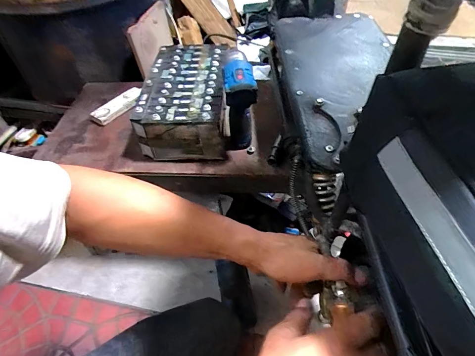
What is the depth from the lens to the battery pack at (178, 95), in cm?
69.6
